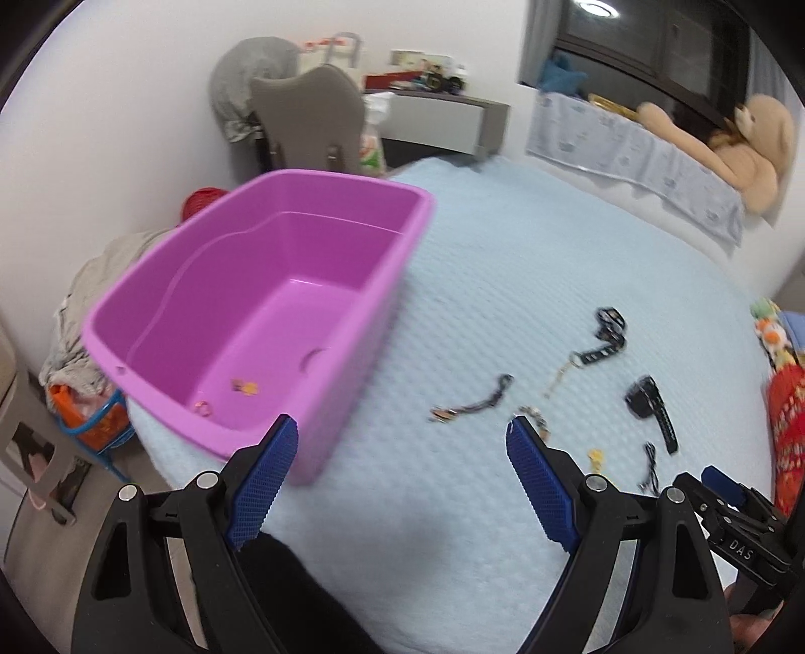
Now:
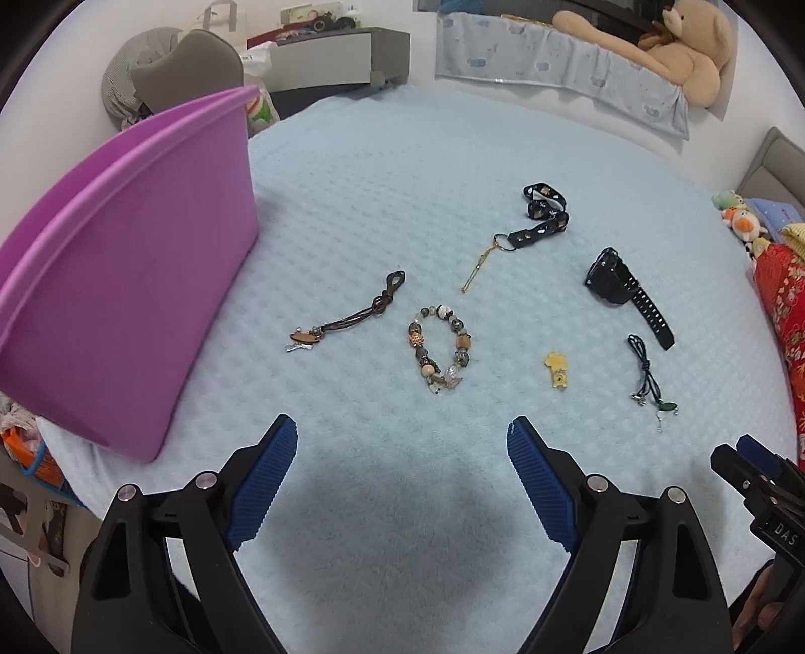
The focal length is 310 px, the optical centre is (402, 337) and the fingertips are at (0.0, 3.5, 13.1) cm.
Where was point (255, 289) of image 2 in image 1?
[400, 364]
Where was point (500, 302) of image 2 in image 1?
[568, 408]
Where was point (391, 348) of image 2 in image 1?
[499, 432]
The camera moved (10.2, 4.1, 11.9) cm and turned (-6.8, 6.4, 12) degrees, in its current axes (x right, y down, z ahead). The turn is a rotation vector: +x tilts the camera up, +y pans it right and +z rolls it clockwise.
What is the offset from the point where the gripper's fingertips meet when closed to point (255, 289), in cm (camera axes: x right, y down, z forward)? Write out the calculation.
Match in image 1: (400, 364)
Lens distortion: too large to triangulate
Depth ≈ 28.2 cm
Right of the camera ≈ -14.7 cm
Down from the camera ≈ -4.8 cm
Offset = (right, down, depth) - fingertips = (-14.7, -4.8, 28.2) - (0.0, 3.5, 13.1) = (-14.7, -8.3, 15.1) cm
Would closing now pinch that exact spot? no
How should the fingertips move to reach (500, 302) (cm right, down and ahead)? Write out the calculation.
Match in image 1: (568, 408)
Lens distortion: too large to triangulate
Depth ≈ 27.9 cm
Right of the camera ≈ 9.2 cm
Down from the camera ≈ -3.3 cm
Offset = (right, down, depth) - fingertips = (9.2, -3.3, 27.9) - (0.0, 3.5, 13.1) = (9.2, -6.8, 14.8) cm
Would closing now pinch that exact spot? no
